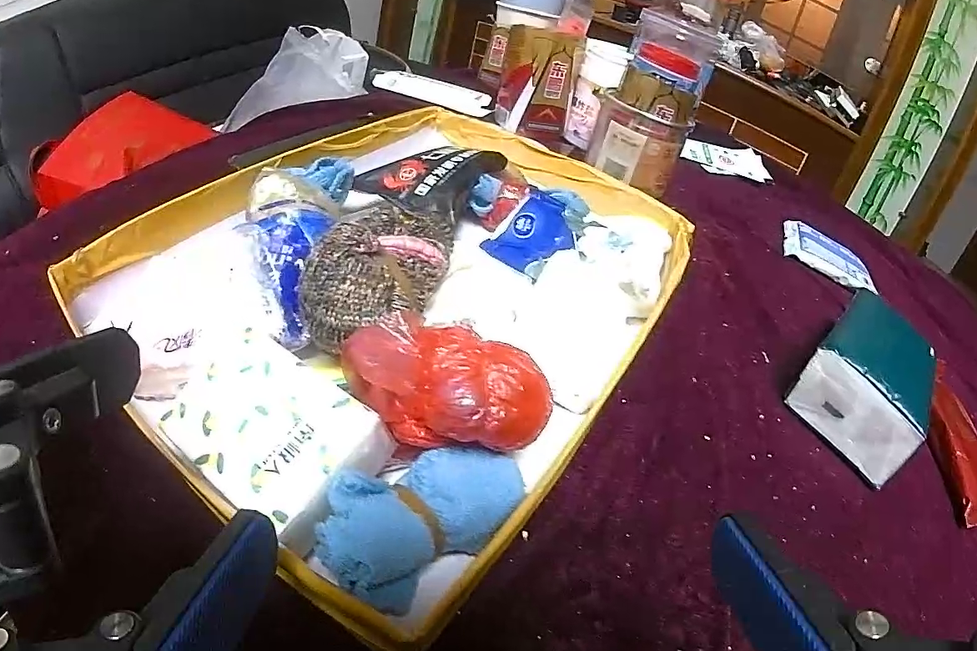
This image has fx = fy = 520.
- The red bag located at (443, 386): how wide?
Options: 0.40 meters | 0.09 meters | 0.04 meters | 0.19 meters
- 0.04 meters
- Give me a length estimate for the red bag located at (443, 386).
Options: 0.07 meters | 0.04 meters
- 0.07 meters
- How far does the camera sit from the gold box located at (183, 216)?
Options: 0.12 meters | 0.24 meters | 0.03 meters | 0.07 meters
- 0.24 meters
- Tell me the distance from the viewpoint to the teal tissue box located at (864, 390).
Options: 0.64 meters | 0.46 meters | 0.23 meters | 0.33 meters
- 0.23 meters
